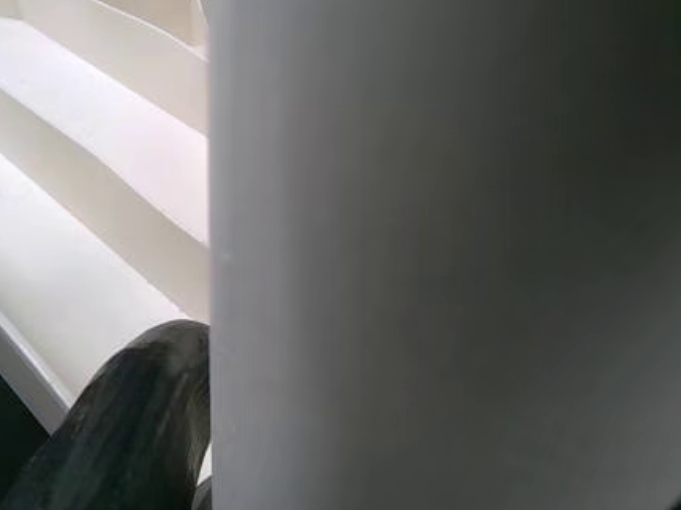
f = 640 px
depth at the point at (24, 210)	18.6 cm
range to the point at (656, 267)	5.1 cm
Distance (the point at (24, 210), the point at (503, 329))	17.3 cm
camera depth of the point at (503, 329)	5.4 cm
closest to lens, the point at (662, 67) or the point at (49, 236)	the point at (662, 67)
